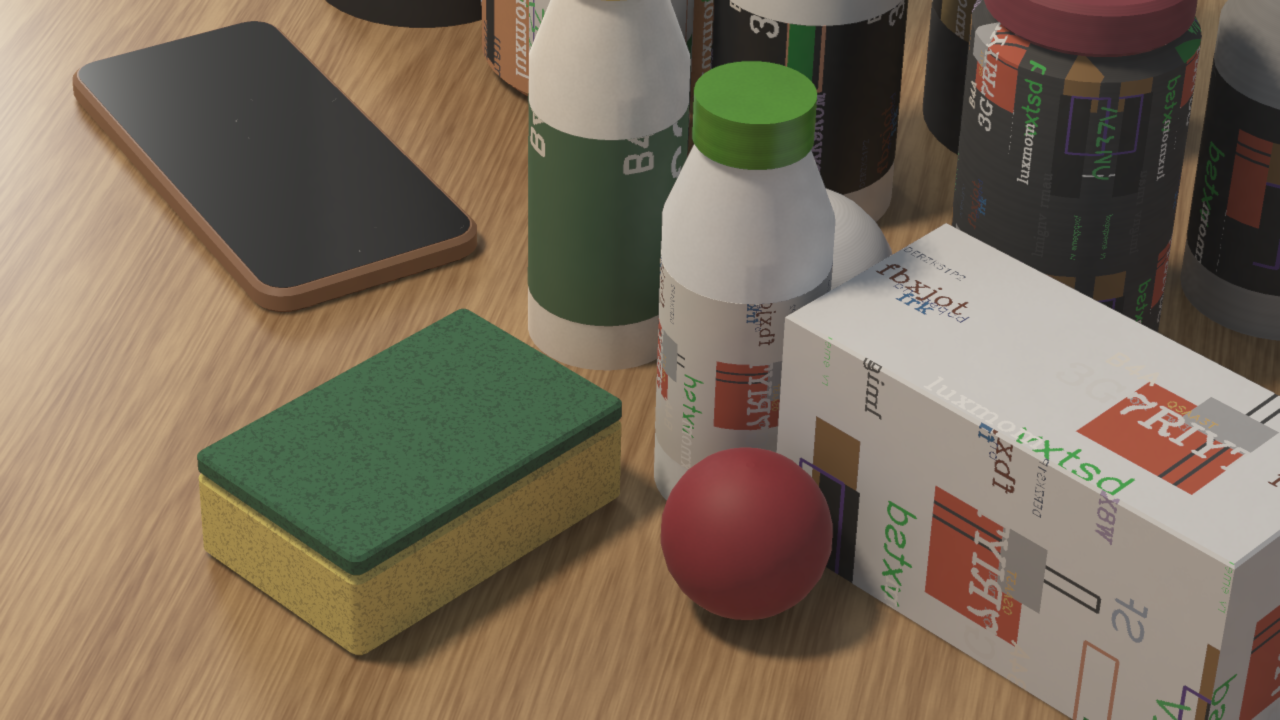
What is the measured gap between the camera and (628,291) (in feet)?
2.786

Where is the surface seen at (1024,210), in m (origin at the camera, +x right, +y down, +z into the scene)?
(0.102, -0.040, 0.823)

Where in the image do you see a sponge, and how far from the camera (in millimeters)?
[409, 478], 769 millimeters

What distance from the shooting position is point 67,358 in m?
0.862

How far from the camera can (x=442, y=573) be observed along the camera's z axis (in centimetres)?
77.0

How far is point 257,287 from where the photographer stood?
0.880m

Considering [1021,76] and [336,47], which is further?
[336,47]

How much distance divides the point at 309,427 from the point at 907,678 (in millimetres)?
163

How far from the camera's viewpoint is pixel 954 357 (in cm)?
75.2

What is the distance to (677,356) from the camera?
787 millimetres

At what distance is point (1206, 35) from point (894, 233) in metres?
0.166

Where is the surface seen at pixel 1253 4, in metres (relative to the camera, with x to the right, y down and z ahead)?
(0.167, -0.097, 0.843)

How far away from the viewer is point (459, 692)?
2.472 ft

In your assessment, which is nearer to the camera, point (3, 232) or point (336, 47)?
point (3, 232)

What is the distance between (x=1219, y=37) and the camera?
33.69 inches

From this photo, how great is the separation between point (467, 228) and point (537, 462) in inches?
5.61

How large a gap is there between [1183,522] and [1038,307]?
0.288 ft

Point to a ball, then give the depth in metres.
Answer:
(746, 533), 0.751 metres

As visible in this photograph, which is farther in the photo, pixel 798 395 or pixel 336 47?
pixel 336 47
